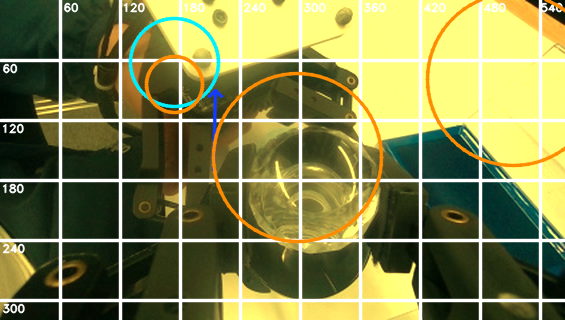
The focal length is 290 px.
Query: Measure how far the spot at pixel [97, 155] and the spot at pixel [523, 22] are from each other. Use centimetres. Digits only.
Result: 57.4
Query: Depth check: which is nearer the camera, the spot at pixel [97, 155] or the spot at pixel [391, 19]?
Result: spot at pixel [97, 155]
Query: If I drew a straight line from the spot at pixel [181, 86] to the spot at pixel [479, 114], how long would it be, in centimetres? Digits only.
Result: 29.6
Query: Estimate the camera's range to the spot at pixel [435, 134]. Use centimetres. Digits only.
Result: 25.4
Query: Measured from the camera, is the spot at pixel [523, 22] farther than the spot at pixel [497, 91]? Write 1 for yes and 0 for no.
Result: 1
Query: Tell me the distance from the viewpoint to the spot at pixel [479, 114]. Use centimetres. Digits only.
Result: 29.4
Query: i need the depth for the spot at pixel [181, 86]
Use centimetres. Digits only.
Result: 13.0
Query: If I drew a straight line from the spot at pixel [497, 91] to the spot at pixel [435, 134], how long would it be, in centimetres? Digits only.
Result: 13.2
